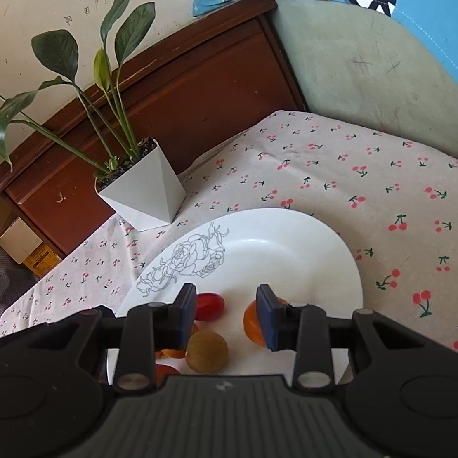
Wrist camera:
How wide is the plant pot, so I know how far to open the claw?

7.9 centimetres.

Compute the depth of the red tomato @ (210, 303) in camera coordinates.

21.1 centimetres.

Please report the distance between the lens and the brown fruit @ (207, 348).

17.4 centimetres.

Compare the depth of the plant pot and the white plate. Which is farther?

The plant pot.

